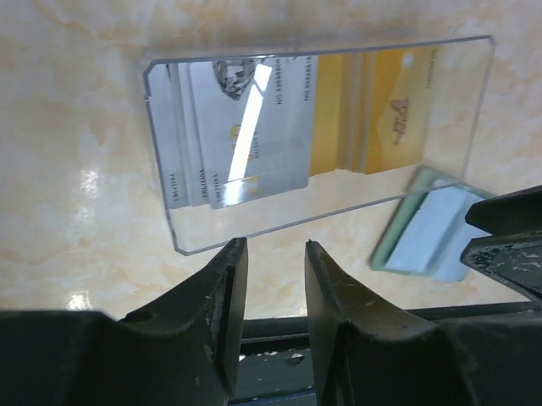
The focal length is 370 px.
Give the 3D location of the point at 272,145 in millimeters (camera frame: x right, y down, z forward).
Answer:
(1, -34, 220)

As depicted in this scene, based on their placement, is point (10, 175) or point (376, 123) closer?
point (10, 175)

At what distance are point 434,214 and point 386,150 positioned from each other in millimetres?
120

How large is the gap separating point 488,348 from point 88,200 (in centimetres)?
22.6

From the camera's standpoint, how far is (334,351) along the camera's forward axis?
0.230 feet

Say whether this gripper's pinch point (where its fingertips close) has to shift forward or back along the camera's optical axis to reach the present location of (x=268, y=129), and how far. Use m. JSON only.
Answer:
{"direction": "forward", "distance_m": 0.066}

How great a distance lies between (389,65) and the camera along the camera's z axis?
0.23m

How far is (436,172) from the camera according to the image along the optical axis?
1.081ft

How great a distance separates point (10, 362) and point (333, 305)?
63mm

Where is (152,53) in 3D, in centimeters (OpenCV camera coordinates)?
(-6.4, -8.1, 19.8)

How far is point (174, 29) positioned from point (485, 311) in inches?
20.06

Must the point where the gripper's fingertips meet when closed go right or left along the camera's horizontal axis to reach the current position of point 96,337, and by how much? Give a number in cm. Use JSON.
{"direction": "left", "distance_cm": 1.7}

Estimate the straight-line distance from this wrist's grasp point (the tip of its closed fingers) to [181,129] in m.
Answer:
0.09

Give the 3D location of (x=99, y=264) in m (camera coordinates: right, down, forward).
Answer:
(-0.111, 0.040, 0.237)

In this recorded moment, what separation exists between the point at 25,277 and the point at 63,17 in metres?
0.15

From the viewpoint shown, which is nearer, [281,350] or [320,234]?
[320,234]

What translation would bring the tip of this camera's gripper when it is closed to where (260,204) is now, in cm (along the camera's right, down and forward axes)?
(-0.9, -1.8, 11.8)

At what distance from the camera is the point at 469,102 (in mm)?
308

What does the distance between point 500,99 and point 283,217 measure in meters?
0.22

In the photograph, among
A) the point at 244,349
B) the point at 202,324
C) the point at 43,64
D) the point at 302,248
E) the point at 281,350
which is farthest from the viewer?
the point at 281,350

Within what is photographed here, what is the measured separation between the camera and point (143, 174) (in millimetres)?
224

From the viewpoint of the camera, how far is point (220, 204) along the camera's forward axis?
222mm

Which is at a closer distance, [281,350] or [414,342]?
[414,342]

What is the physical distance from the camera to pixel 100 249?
9.18 inches

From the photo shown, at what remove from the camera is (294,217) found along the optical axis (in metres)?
0.28

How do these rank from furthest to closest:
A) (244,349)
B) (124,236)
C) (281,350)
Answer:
(281,350)
(244,349)
(124,236)

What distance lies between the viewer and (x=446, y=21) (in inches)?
10.37
